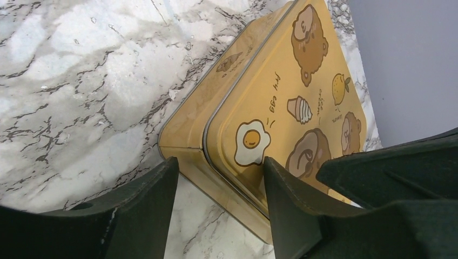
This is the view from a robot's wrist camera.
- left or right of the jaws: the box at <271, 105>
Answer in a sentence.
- I'd say right.
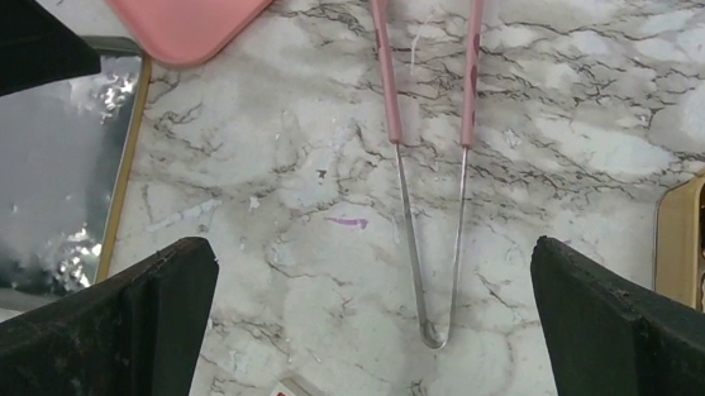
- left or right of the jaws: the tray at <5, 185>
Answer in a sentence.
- I'd say left.
